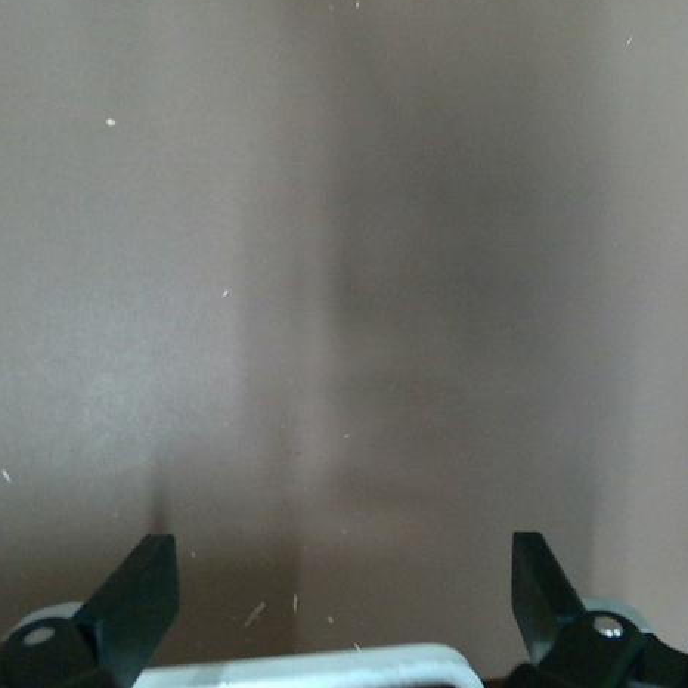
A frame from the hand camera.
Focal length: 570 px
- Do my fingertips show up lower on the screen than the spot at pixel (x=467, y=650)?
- No.
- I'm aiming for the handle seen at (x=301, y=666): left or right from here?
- It's left for the handle seen at (x=301, y=666).
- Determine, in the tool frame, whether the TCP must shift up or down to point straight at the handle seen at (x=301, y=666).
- Move down.
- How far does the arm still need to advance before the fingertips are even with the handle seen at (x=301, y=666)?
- The handle seen at (x=301, y=666) is 27 millimeters ahead.
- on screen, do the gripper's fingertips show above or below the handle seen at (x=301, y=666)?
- In the picture, the gripper's fingertips are above the handle seen at (x=301, y=666).
